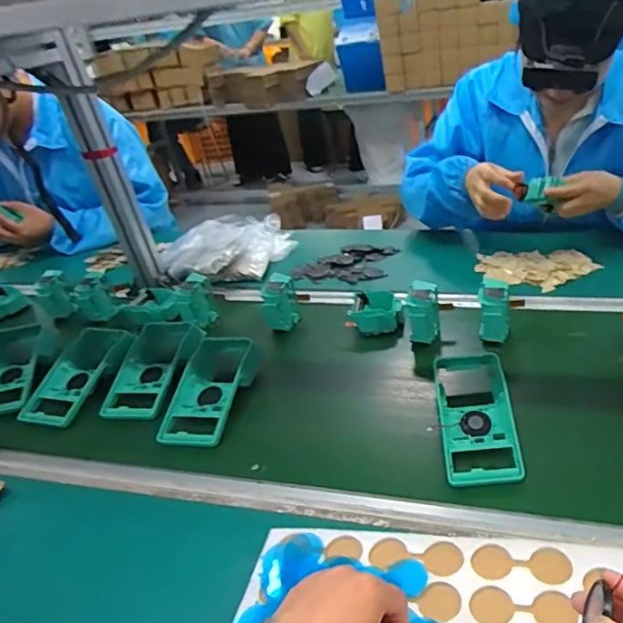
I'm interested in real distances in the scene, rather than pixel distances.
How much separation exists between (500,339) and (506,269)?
23.1 centimetres

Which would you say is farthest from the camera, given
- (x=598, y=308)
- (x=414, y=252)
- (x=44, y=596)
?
(x=414, y=252)

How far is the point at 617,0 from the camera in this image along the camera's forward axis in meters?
0.739

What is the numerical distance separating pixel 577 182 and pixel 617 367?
344 millimetres

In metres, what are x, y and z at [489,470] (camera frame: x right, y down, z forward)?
(0.191, 0.170, 0.533)

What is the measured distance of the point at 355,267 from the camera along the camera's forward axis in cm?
106.3

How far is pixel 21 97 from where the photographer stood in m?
1.375

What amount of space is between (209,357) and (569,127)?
78.3cm

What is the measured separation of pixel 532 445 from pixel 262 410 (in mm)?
355

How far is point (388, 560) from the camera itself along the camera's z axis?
1.436 feet

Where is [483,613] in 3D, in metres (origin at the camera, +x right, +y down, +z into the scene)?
(0.134, 0.236, 0.376)

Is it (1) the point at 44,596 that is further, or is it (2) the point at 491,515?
(1) the point at 44,596

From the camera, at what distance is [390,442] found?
0.686 meters

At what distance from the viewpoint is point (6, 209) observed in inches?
55.50

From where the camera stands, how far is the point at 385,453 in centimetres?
67.9

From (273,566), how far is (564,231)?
879 mm

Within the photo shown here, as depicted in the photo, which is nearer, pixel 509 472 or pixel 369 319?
pixel 509 472

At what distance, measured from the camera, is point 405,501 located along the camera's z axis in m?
0.535

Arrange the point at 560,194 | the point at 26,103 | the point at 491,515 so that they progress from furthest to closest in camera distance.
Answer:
the point at 26,103, the point at 560,194, the point at 491,515

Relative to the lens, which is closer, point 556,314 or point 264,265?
point 556,314

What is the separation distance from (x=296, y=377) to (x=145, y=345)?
0.243 m

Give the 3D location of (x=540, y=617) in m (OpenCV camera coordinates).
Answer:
(0.174, 0.233, 0.361)

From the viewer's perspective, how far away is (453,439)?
0.560 metres
